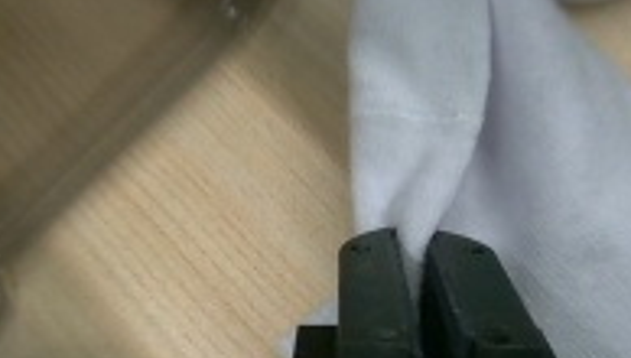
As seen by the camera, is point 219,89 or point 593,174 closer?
point 593,174

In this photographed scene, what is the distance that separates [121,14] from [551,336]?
104mm

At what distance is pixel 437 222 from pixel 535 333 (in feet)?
0.086

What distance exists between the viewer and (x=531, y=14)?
0.099 metres

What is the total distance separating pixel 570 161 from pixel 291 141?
0.055 metres

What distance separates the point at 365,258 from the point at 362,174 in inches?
0.50

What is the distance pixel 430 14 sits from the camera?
0.097 metres

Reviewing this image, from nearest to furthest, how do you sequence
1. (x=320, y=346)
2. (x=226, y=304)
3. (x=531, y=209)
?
(x=320, y=346), (x=531, y=209), (x=226, y=304)

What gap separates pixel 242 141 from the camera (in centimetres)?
13.8

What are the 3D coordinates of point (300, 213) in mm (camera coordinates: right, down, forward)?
(-3, 7, 132)

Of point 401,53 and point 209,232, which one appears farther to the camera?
point 209,232

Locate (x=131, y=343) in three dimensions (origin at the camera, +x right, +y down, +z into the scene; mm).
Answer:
(-34, 30, 129)

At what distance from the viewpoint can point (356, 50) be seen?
9.9cm

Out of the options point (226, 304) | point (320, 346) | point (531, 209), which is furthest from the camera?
point (226, 304)

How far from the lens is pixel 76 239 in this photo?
0.136 metres

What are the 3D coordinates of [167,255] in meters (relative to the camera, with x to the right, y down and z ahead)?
(-0.027, 0.014, 0.133)

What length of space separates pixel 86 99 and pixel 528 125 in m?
0.088

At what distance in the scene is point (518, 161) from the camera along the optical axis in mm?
102

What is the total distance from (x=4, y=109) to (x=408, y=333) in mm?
105

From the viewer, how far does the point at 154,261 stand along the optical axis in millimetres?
133

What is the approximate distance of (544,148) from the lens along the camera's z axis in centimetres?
10.0

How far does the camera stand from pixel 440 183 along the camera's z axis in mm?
94
